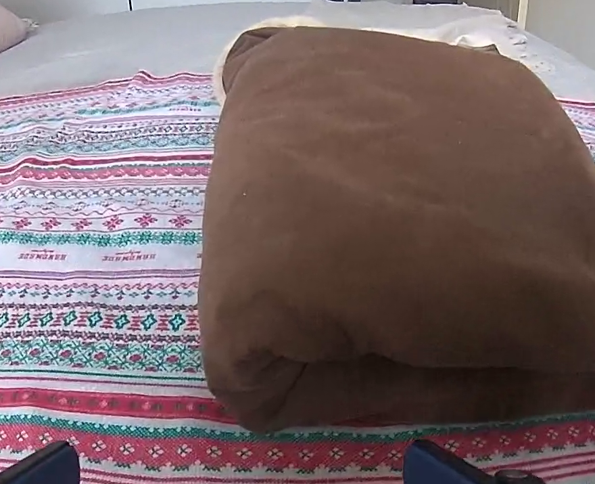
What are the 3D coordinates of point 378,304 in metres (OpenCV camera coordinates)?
(0.035, 0.027, 0.216)

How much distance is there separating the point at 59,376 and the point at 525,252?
0.255 m

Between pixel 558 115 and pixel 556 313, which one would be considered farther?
pixel 558 115

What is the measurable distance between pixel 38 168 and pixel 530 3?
2199 mm

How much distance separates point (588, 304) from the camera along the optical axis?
21.3 cm

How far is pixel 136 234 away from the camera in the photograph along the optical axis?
1.176 ft

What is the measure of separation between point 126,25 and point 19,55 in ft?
0.922

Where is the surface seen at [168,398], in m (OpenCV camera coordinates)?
(-0.066, 0.079, 0.242)

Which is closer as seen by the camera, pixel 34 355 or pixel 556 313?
pixel 556 313

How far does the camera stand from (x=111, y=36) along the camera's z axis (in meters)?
1.058

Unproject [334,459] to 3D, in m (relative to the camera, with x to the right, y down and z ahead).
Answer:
(0.019, 0.099, 0.217)

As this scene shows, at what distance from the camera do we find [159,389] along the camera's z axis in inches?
9.70

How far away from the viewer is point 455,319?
214mm

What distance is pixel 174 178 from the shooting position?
0.431 meters

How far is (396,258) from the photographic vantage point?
22.5 cm

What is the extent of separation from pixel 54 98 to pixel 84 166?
1.004 ft

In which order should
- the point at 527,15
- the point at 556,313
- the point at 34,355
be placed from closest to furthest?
the point at 556,313 → the point at 34,355 → the point at 527,15

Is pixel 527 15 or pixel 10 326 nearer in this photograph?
pixel 10 326

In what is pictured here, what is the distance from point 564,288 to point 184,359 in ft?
0.657

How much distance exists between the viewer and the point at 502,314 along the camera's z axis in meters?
0.214

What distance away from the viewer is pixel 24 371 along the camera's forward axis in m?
0.251

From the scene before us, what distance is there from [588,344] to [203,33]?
991 mm

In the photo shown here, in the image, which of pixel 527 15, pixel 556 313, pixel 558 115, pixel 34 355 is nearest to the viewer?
pixel 556 313
